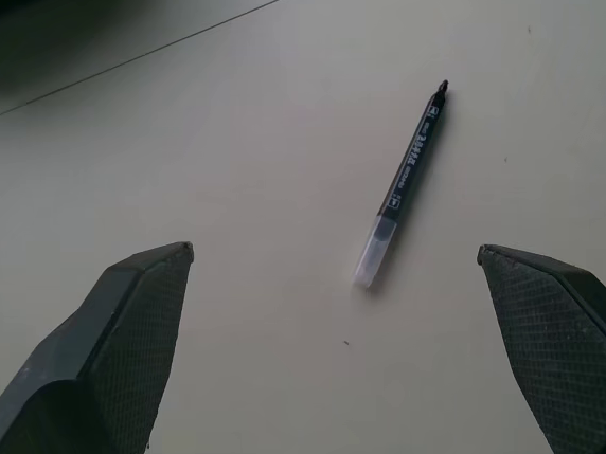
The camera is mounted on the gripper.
**Which has the lower depth value, pixel 535,409 or pixel 338,141?**
pixel 535,409

**Which is the far one, pixel 413,107 or pixel 346,333?**
pixel 413,107

**How far does the camera sit from pixel 176,69, in cm?**
25.2

**Depth-wise, pixel 48,130 or pixel 357,352: which comes first?**
pixel 357,352

**How far is pixel 357,352 located from pixel 176,69, in cm?**
19.5

